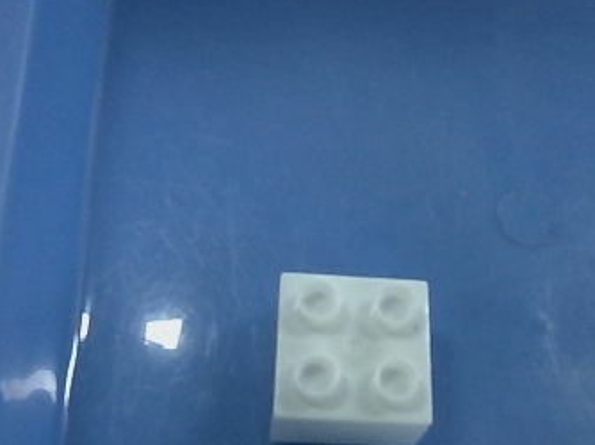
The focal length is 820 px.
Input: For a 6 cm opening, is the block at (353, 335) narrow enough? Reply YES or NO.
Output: YES
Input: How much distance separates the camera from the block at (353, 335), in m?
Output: about 0.169 m
